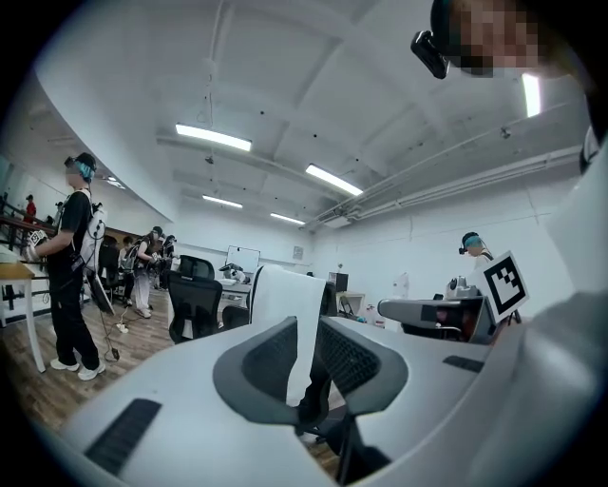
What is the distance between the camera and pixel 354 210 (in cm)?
394.0

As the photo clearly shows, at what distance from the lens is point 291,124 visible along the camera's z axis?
7.311ft

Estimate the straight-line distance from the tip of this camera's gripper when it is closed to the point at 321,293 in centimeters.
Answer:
30.1

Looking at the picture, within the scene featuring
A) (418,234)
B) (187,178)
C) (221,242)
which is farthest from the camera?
(221,242)

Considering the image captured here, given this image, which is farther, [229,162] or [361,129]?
[229,162]

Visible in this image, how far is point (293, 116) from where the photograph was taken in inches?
82.33

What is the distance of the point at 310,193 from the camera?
435.3 centimetres

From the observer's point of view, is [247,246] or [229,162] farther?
[247,246]

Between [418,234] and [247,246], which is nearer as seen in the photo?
[418,234]

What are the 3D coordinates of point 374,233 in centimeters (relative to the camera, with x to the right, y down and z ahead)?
(196.4, -30.4, 382.0)

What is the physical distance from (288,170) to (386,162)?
235.6 centimetres

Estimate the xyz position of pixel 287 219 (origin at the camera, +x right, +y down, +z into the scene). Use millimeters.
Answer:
(-627, -873, 4923)

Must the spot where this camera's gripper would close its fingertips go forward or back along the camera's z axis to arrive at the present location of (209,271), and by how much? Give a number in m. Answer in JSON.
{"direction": "forward", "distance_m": 0.913}

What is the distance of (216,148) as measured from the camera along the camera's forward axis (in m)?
2.737

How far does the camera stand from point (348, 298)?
3.543 metres

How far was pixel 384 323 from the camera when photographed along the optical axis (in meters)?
2.761

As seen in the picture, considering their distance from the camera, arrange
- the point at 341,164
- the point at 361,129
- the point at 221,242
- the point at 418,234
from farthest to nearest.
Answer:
the point at 221,242 > the point at 341,164 > the point at 418,234 > the point at 361,129

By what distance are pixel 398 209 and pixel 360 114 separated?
7.929ft

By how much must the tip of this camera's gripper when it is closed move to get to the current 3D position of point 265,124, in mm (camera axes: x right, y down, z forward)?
(-785, -2400, 2153)

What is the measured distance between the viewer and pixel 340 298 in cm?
280.8

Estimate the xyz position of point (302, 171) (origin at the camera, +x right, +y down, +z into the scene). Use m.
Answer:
(-0.073, -1.910, 3.530)

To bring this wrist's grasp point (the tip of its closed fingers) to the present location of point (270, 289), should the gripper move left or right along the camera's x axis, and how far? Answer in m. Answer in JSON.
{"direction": "left", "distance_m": 0.105}

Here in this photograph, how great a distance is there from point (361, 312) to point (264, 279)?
3.815 metres

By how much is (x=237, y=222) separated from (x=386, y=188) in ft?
16.849

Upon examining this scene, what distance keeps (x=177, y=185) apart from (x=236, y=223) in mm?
2598

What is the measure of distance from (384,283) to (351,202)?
96.33 inches

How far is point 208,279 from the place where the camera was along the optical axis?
3.218 feet
